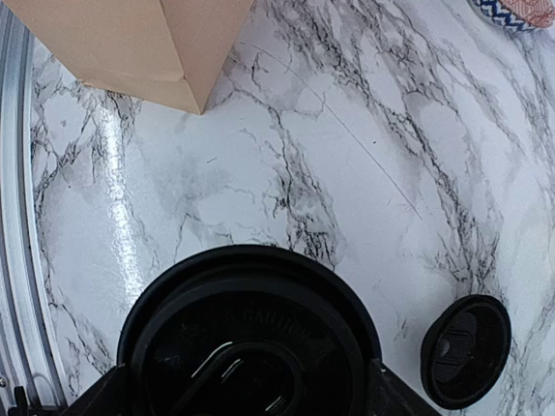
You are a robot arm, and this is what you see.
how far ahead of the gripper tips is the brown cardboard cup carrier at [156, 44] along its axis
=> 11.2 cm
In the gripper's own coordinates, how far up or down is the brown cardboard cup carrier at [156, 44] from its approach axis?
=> up by 10.0 cm
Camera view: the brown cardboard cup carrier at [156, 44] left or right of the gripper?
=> left
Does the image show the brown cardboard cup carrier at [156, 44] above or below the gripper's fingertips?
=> above
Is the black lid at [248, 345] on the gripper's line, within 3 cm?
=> yes
